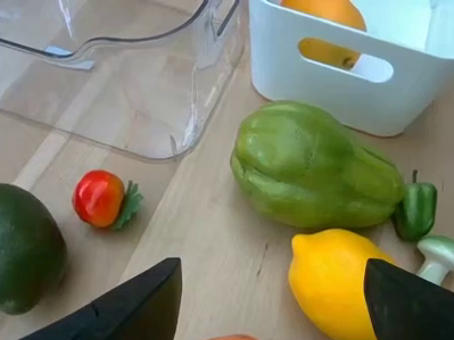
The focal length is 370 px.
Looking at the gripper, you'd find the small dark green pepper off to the right in this shot.
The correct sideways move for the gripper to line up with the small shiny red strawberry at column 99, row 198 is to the left.
